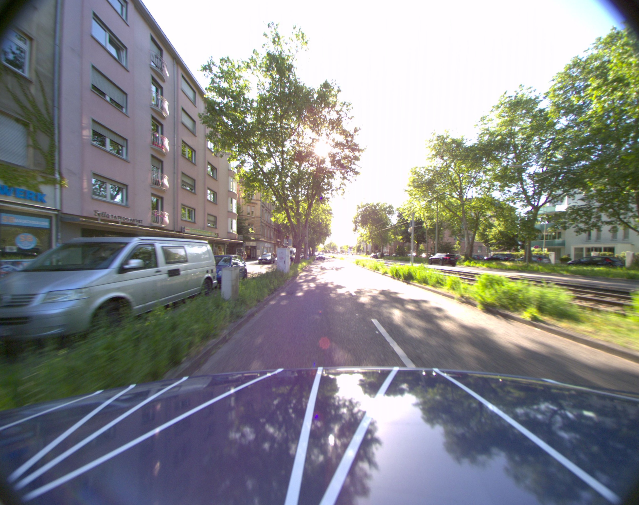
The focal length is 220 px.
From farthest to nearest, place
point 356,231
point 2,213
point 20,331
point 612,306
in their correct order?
point 356,231
point 2,213
point 612,306
point 20,331

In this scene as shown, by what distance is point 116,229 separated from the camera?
12.9 metres

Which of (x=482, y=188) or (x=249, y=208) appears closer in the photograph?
(x=482, y=188)

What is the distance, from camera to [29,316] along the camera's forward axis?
331cm

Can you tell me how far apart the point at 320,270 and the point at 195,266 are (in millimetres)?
14506

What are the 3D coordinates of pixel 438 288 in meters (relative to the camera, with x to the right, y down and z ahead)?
(4.63, 1.33, 8.84)

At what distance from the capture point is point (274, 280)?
9826 millimetres

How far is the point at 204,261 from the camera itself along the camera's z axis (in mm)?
7567

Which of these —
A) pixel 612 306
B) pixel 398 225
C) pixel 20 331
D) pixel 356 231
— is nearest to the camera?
pixel 20 331

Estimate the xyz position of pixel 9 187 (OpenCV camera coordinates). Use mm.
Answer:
(-12081, -2616, 8705)

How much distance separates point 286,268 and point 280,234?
57823 millimetres

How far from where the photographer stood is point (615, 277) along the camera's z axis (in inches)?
579

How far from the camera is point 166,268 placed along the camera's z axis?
567cm

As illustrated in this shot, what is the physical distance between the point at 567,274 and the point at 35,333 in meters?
27.3

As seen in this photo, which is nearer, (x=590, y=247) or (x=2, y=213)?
(x=2, y=213)

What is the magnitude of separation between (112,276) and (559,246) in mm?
55948

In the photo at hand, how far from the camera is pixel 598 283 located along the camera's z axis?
12.1 metres

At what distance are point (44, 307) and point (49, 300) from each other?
168 millimetres

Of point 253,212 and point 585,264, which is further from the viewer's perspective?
point 253,212

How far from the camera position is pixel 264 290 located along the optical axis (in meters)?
8.41

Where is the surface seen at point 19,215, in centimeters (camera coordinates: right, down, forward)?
(-1214, -161, 904)

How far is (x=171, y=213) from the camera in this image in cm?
1826

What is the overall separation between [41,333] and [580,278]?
24.5 metres
